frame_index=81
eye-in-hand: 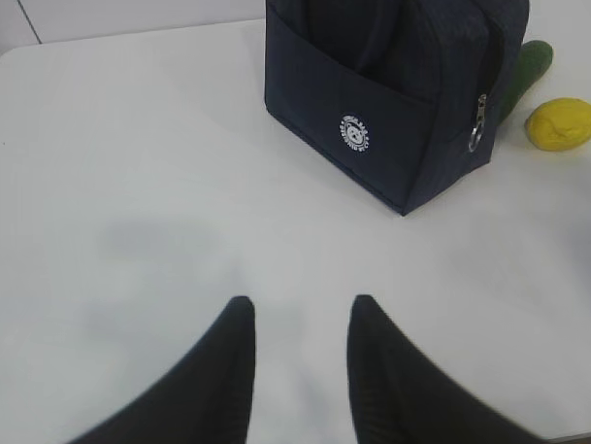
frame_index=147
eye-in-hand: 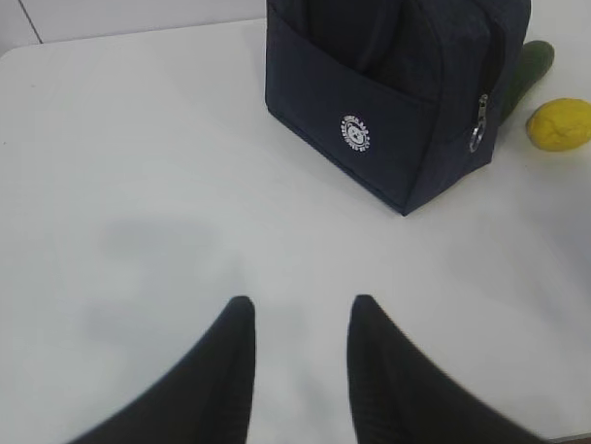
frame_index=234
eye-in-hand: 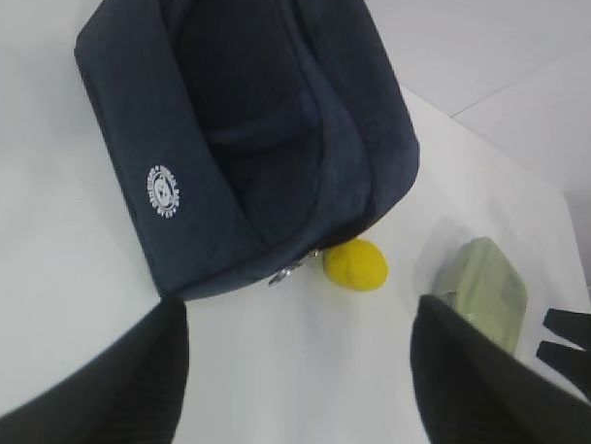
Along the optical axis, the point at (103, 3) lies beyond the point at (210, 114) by 6.8 centimeters.
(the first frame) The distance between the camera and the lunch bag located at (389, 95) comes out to 36.2 centimeters.
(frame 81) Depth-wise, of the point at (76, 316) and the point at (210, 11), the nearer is the point at (76, 316).
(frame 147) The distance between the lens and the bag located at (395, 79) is 36.2 centimeters.
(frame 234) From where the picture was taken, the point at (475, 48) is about 60.5 centimeters away.
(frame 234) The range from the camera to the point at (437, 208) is 62.7 centimeters.
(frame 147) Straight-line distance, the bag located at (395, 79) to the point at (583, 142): 23.3 centimeters.
